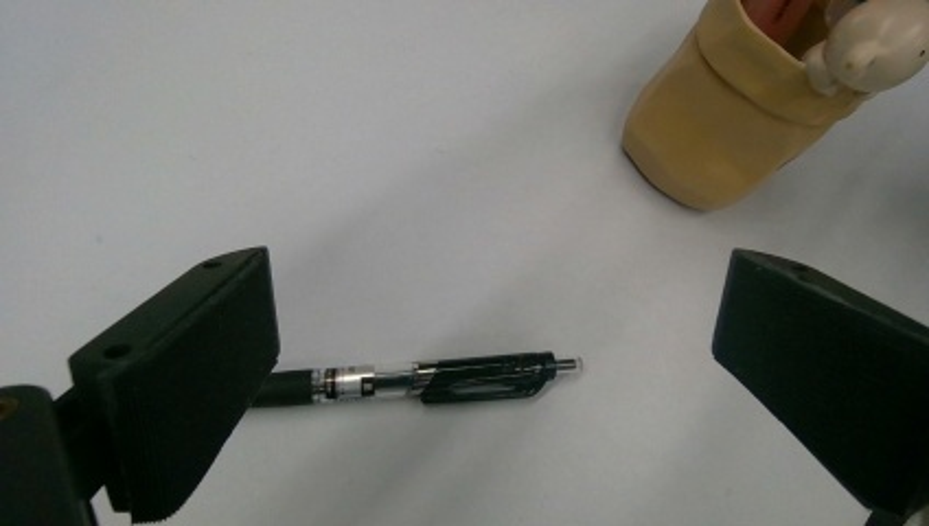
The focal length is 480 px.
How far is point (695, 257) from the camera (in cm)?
21.2
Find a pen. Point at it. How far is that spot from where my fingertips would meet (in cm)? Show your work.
Where the fingertips would meet: at (506, 271), depth ≈ 11.2 cm
Pen: at (500, 378), depth ≈ 17.2 cm
Forward = object depth - fingertip depth = 17.2 - 11.2 = 6.0 cm
Right of the fingertips ≈ 0.3 cm
Down from the fingertips ≈ 3.9 cm
Straight-line distance = √(forward² + right² + down²) = √(6.0² + 0.3² + 3.9²) = 7.2 cm
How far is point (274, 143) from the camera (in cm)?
20.4
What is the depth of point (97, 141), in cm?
19.2
